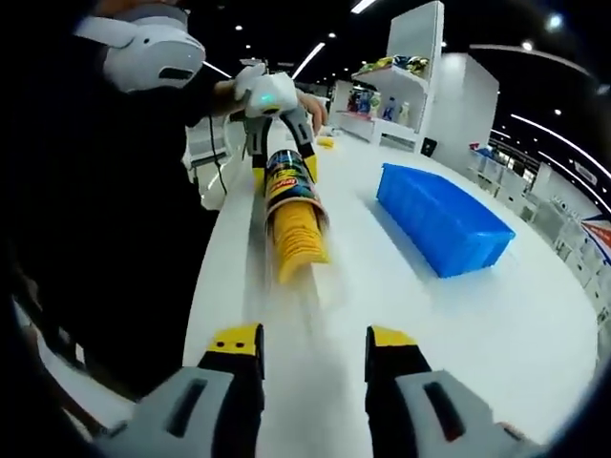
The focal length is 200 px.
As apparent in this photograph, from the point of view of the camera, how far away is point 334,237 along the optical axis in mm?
262

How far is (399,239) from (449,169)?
115.3cm

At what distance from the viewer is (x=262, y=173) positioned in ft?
1.03

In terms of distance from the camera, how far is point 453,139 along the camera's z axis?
2178 mm

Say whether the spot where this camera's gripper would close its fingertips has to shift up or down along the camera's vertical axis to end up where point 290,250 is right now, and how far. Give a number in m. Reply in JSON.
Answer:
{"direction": "up", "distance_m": 0.039}

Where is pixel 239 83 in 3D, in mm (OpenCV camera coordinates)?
(-104, -198, 204)

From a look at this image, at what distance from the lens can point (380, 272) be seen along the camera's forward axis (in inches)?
8.56

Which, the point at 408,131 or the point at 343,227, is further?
the point at 408,131

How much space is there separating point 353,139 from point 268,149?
27.16 inches

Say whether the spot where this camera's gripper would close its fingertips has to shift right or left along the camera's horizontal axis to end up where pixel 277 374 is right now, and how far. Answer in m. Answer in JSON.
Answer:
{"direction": "left", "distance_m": 0.039}

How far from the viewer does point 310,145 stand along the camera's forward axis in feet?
1.01

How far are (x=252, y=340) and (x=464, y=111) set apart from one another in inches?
130.43

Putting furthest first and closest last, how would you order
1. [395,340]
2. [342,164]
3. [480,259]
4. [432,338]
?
[342,164], [480,259], [432,338], [395,340]

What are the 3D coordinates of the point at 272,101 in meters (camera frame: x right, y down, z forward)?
(-0.056, -0.166, 0.218)

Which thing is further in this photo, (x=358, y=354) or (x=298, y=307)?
(x=298, y=307)

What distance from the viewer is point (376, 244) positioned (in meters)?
0.26

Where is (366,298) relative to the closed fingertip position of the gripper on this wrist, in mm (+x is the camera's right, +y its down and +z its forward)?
(38, 12, 57)

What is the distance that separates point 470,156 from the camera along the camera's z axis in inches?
79.90

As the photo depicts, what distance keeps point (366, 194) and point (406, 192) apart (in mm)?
117

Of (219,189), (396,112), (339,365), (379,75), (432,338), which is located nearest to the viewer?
(339,365)

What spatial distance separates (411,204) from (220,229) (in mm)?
274

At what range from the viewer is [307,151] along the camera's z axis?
311 mm

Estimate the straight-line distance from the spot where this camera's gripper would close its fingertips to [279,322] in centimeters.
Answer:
5.2

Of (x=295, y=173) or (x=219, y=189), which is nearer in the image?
(x=295, y=173)

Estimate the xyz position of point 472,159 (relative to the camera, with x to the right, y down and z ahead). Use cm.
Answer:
(213.2, -95.7, 201.6)

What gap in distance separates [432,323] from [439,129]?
322.7 cm

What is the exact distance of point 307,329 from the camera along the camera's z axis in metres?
0.15
